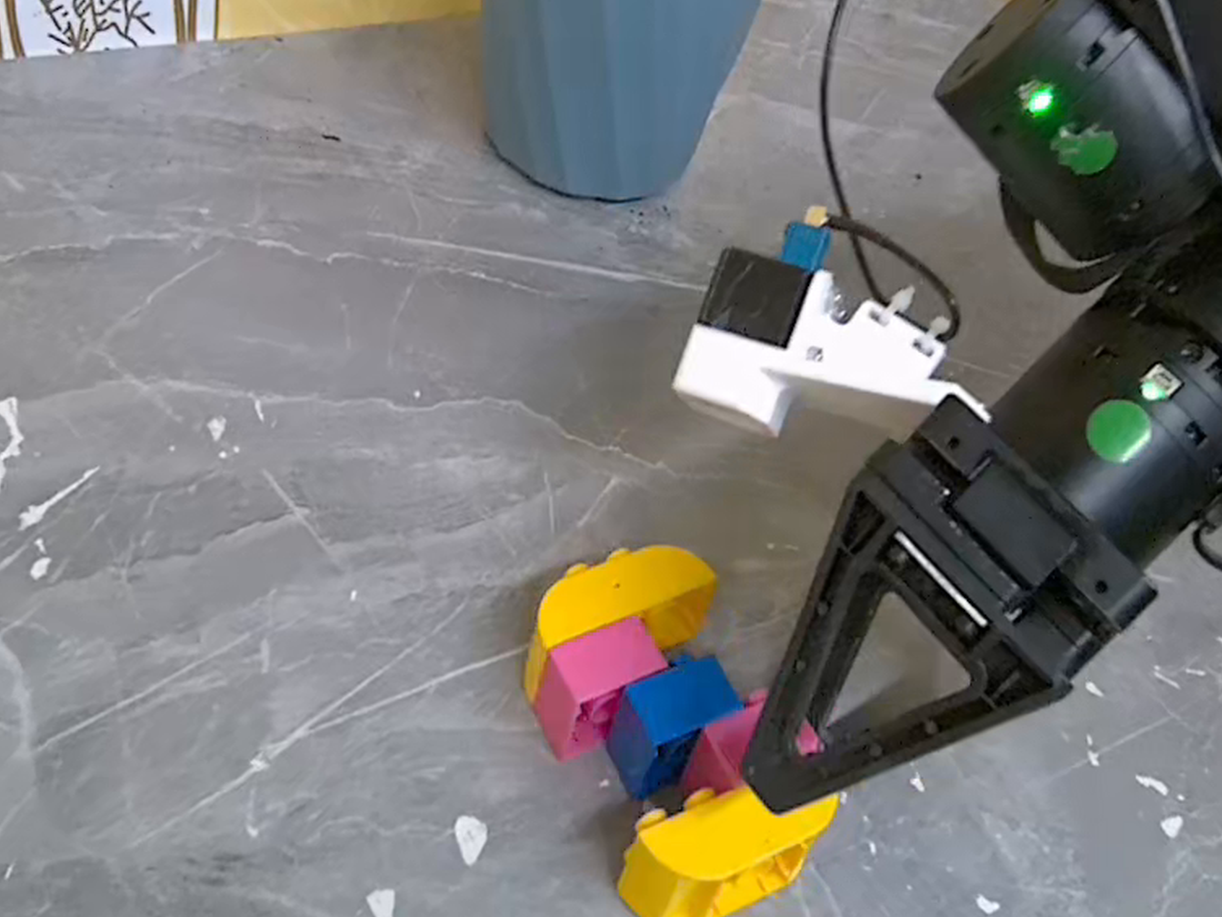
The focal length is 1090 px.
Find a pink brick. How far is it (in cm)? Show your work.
Location: (587, 673)
Endpoints: (538, 717), (659, 652)
Apparent size = sqrt((659 - 538)^2 + (717 - 652)^2) = 137 px
Real size ≈ 4.1 cm
Distance from the camera = focal length * real size / apparent size = 1090 * 4.1 / 137 = 32.6 cm
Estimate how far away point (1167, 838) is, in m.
0.36
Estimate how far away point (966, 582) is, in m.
0.24
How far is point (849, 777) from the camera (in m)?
0.27
